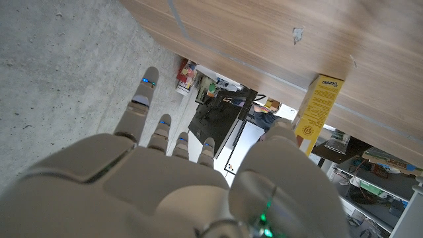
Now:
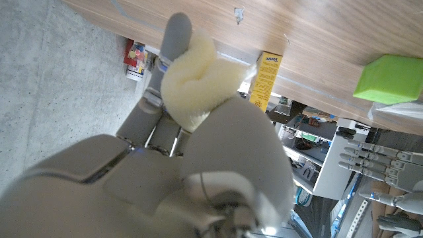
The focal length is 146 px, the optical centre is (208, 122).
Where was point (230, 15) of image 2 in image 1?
[288, 35]
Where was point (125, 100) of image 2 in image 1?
[171, 111]
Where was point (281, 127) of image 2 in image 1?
[331, 168]
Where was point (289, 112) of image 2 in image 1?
[345, 150]
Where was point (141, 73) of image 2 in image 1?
[188, 88]
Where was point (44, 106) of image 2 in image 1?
[113, 105]
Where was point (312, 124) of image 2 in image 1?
[376, 173]
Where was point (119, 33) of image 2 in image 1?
[178, 53]
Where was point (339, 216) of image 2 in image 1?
out of view
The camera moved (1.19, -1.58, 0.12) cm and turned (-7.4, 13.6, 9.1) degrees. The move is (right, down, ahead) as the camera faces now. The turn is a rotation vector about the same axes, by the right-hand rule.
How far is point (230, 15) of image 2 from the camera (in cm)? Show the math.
Same point in image 1: (288, 35)
Lens distortion: small, but non-square pixels can throw off triangulation
Depth by eye ≈ 25.5 cm
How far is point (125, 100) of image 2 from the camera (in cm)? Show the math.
Same point in image 1: (171, 111)
Lens distortion: small
With the camera's turn undone = (171, 111) rotated by (7.4, -13.6, -9.1) degrees = (127, 99)
Parallax in x = 127 − 125 = 2 px, too small to triangulate
Depth by eye ≈ 119.6 cm
